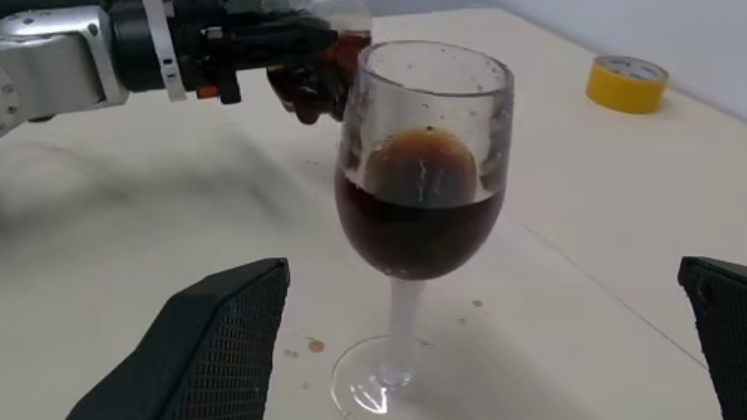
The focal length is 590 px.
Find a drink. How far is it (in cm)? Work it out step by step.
Location: (414, 221)
Edges: (351, 243), (476, 174)
Apparent size = sqrt((476 - 351)^2 + (243 - 174)^2) = 143 px
Actual size ≈ 6.0 cm
Distance = focal length * actual size / apparent size = 590 * 6.0 / 143 = 24.8 cm
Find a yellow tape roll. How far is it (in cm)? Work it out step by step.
Location: (627, 85)
Edges: (591, 74), (663, 94)
Apparent size = sqrt((663 - 591)^2 + (94 - 74)^2) = 75 px
Actual size ≈ 8.2 cm
Distance = focal length * actual size / apparent size = 590 * 8.2 / 75 = 64.5 cm
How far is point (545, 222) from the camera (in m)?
0.452
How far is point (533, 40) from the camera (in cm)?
83.6
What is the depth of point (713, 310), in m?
0.092
